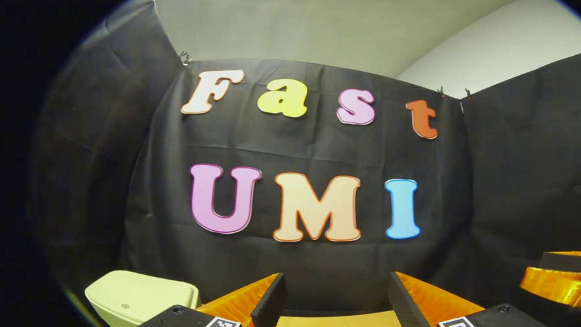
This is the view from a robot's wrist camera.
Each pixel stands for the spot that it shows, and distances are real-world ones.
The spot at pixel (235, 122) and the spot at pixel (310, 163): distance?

It comes to 0.381 m.

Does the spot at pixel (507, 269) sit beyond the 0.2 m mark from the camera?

yes

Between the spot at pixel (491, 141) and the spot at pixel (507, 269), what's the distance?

0.697 m

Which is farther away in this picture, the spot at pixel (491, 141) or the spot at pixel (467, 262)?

the spot at pixel (491, 141)

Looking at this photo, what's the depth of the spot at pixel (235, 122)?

0.862 m or so.

